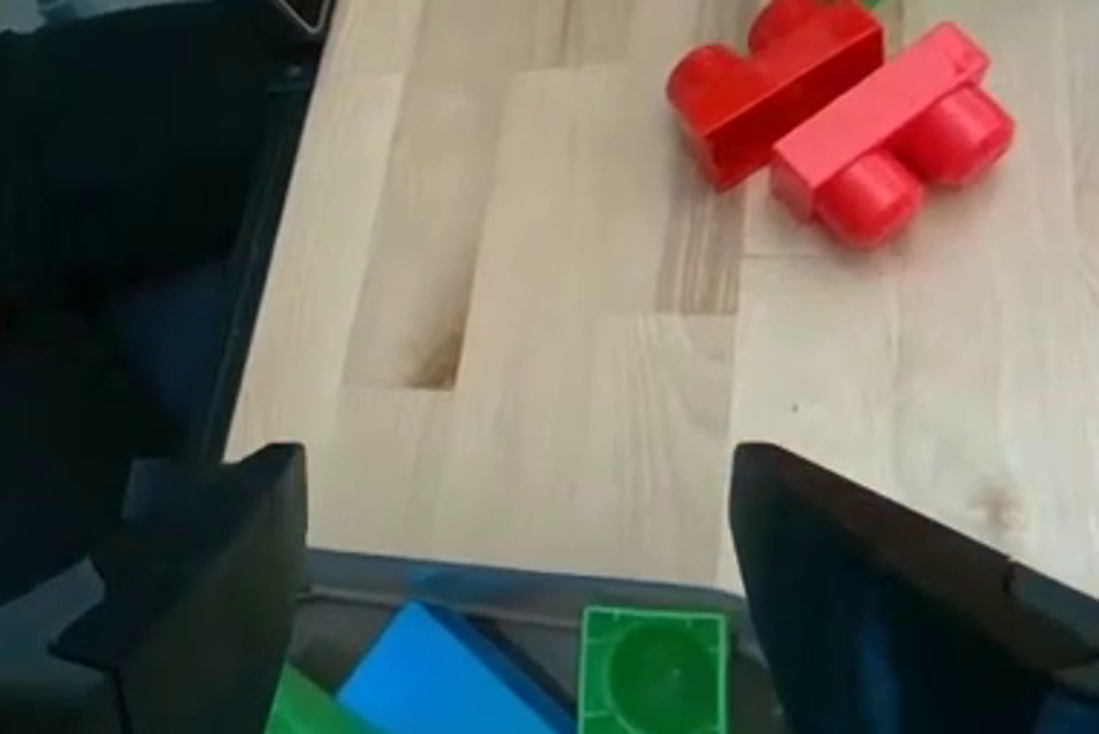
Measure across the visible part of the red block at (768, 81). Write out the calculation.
Actual span ≈ 6.5 cm
Edge pixels: (689, 134), (871, 13)
Span in the image = √((871 − 689)² + (134 − 13)²) = 219 px
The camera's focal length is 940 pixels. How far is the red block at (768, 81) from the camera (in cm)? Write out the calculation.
Distance = focal length × actual span / span in the image = 940 × 6.5 / 219 = 27.9 cm
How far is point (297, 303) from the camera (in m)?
0.374
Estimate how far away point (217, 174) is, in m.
0.727
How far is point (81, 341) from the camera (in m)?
0.737
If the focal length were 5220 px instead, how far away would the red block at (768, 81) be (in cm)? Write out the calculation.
Distance = focal length × actual span / span in the image = 5220 × 6.5 / 219 = 154.9 cm
